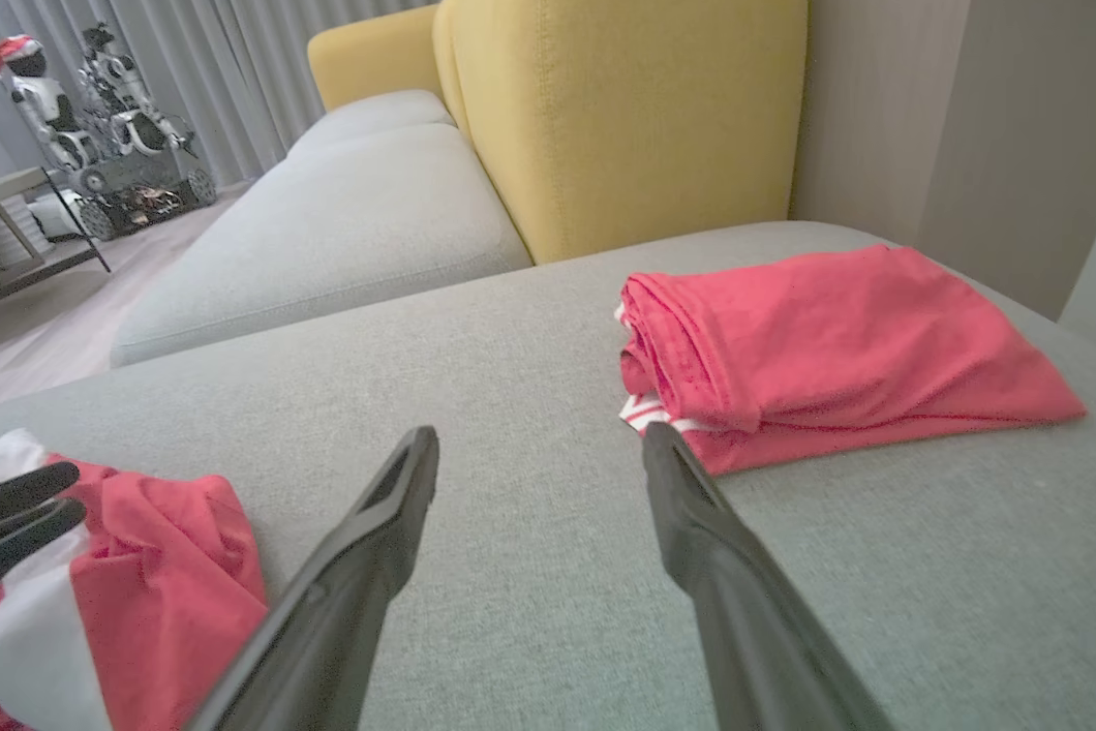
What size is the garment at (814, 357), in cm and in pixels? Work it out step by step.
Physical size ≈ 19.8 cm
Edge pixels: (623, 380), (1018, 333)
Size in pixels = √((1018 − 623)² + (380 − 333)²) = 398 px
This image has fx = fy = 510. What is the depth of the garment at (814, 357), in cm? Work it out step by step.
Distance = focal length × physical size ÷ size in pixels = 510 × 19.8 ÷ 398 = 25.4 cm
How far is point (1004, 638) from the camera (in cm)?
17.0
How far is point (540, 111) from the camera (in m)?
0.523
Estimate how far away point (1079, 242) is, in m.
0.526
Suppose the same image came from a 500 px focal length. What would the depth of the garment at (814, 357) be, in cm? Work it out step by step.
Distance = focal length × physical size ÷ size in pixels = 500 × 19.8 ÷ 398 = 24.9 cm
